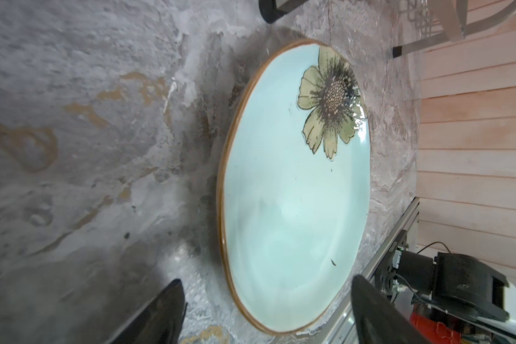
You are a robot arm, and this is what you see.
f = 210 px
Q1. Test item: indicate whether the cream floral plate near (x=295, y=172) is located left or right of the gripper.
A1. Right!

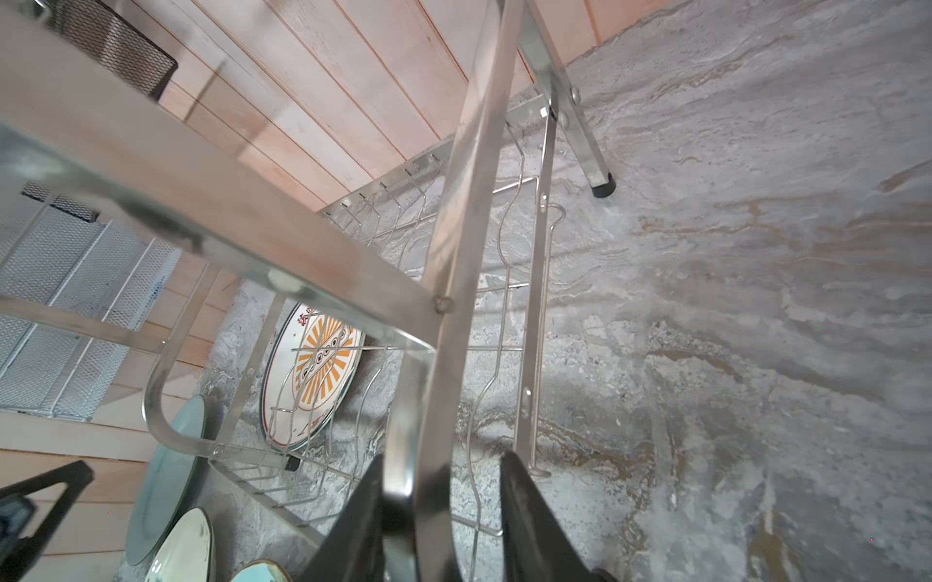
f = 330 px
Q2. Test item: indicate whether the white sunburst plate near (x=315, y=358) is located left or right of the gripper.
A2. Left!

